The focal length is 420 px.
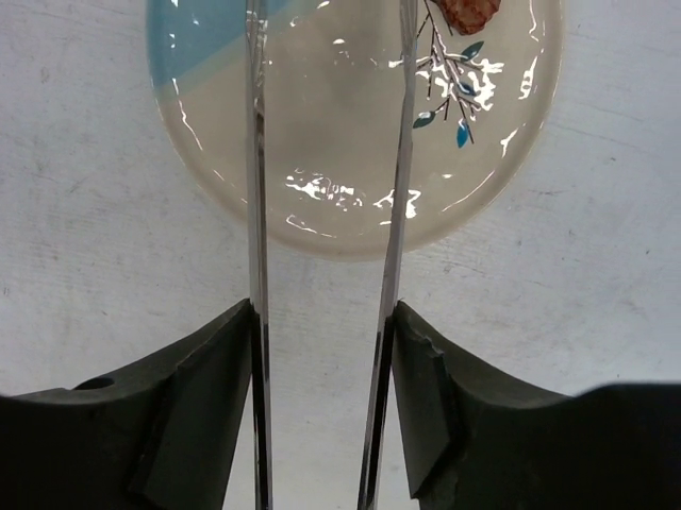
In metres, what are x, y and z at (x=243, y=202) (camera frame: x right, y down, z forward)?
(-0.057, -0.035, 0.245)

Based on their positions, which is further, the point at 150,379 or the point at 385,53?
the point at 385,53

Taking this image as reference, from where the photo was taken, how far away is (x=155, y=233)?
10.34 inches

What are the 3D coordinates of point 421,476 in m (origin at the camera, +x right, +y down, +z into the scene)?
(0.019, 0.050, 0.095)

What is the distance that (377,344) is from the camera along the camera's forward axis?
29.2 centimetres

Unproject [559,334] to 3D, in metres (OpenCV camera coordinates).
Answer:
(0.152, 0.051, 0.288)

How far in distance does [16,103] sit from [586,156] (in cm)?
32.5

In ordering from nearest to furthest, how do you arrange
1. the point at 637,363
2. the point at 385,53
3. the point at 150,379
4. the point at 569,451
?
the point at 569,451 < the point at 150,379 < the point at 385,53 < the point at 637,363

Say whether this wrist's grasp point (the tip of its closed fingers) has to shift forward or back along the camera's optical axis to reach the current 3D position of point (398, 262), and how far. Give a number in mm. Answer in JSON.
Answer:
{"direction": "forward", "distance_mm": 110}

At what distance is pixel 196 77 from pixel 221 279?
12.4 centimetres

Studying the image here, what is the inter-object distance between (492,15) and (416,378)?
0.614 feet

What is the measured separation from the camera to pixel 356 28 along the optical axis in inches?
8.09

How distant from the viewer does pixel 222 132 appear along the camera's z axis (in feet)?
0.75

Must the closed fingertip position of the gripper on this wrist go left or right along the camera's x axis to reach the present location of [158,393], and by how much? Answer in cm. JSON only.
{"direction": "left", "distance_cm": 2.5}

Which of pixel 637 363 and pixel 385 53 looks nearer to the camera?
pixel 385 53

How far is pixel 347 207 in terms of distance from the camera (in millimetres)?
245

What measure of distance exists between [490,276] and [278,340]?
0.494 ft

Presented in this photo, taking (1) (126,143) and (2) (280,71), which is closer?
(2) (280,71)

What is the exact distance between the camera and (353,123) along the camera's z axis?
225mm

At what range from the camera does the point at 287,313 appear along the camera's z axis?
28.6 centimetres

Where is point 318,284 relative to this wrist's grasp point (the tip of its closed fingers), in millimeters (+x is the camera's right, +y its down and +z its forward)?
(-8, -1, 126)

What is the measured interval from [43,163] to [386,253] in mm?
213

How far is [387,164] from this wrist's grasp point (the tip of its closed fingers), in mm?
115

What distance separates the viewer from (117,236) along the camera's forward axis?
0.867ft

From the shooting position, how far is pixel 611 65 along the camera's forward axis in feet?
0.71

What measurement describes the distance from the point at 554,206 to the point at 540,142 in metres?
0.04

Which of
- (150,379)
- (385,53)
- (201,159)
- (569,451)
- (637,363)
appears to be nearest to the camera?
(569,451)
